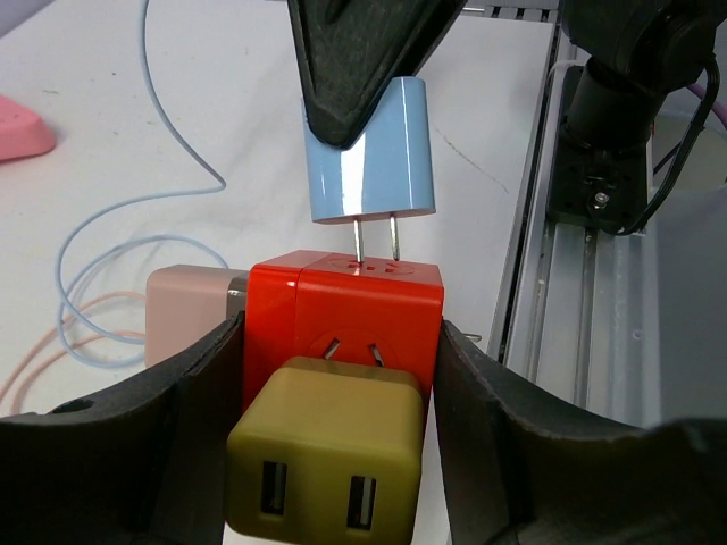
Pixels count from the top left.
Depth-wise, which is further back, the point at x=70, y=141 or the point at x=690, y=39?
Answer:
point at x=70, y=141
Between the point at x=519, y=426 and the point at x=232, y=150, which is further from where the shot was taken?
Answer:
point at x=232, y=150
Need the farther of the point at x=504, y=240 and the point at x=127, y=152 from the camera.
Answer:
point at x=127, y=152
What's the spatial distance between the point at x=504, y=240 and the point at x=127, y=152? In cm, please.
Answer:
36
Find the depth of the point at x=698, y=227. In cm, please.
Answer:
32
